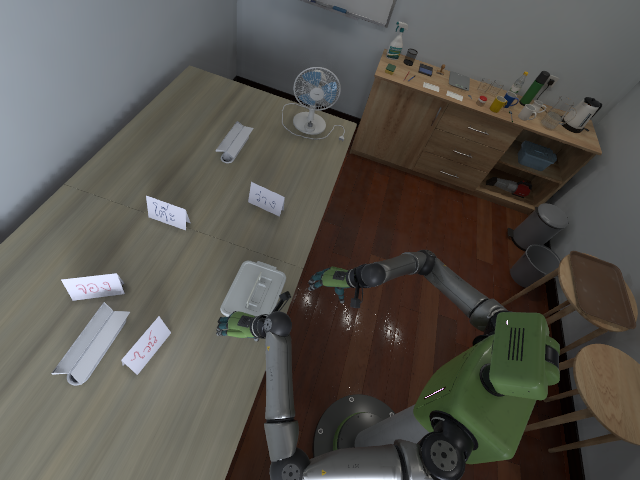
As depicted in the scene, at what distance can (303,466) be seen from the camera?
31.55 inches

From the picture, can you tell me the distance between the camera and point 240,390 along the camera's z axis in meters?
1.32

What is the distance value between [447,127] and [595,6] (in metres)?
1.16

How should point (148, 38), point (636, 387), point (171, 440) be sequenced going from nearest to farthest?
point (171, 440) < point (636, 387) < point (148, 38)

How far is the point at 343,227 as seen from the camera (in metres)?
2.83

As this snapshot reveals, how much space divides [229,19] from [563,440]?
388.7cm

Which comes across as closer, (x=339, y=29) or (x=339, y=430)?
(x=339, y=430)

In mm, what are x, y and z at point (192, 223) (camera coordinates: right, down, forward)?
(-600, -78, 1691)

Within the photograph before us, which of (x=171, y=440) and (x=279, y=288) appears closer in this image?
(x=171, y=440)

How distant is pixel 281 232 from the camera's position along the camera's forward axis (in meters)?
1.76

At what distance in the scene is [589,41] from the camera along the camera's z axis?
256.9 centimetres

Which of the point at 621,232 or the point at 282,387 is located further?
the point at 621,232

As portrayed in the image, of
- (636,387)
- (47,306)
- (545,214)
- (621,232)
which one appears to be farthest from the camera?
(545,214)

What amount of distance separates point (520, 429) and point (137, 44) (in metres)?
2.45

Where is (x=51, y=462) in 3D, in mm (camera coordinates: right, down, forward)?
(-822, 681, 1101)

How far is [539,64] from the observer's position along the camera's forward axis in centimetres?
276.4

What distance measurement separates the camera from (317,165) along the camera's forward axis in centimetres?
208.3

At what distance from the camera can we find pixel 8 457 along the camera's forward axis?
1.09m

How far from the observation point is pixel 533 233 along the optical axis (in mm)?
2917

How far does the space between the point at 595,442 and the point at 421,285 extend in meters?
1.26

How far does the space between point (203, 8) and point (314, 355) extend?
2.51 metres

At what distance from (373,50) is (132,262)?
8.443ft

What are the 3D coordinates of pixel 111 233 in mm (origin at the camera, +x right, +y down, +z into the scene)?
(-916, -29, 1581)
